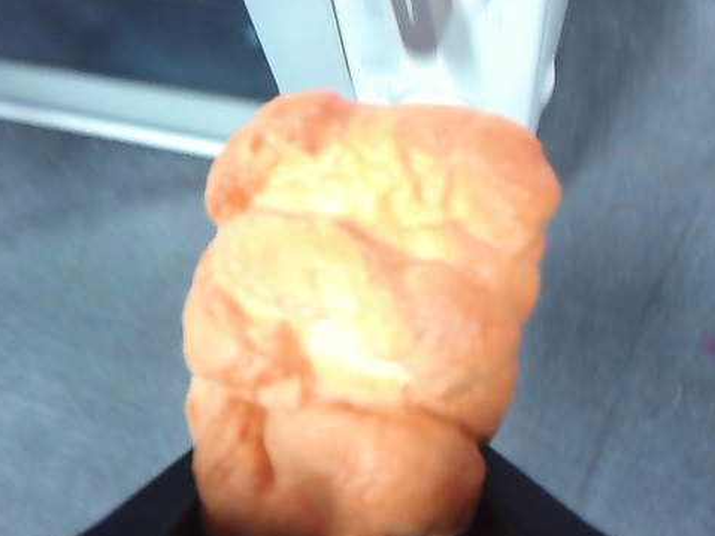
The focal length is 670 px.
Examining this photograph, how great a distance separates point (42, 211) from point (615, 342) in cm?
29.9

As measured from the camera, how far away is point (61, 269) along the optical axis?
1.144ft

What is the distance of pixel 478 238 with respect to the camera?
0.09 metres

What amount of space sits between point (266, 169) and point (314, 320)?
0.95 inches

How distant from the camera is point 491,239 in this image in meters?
0.09

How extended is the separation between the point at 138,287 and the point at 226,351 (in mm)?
273

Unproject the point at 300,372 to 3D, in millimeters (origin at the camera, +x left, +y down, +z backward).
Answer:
(7, 13, -83)

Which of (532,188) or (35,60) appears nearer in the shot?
(532,188)

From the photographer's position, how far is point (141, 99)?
0.32m

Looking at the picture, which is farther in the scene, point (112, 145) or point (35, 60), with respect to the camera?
point (112, 145)

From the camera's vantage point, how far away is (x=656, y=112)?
0.34 m

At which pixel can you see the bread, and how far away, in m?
(370, 329), 0.081 m

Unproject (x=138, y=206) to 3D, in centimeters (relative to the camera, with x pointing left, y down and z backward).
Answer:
(11.7, -3.3, -35.8)

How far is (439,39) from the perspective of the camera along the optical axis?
192 millimetres

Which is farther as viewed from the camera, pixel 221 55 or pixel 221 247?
pixel 221 55

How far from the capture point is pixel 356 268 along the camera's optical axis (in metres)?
0.08

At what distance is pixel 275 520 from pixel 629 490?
9.15 inches

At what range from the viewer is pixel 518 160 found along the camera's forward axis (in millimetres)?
93
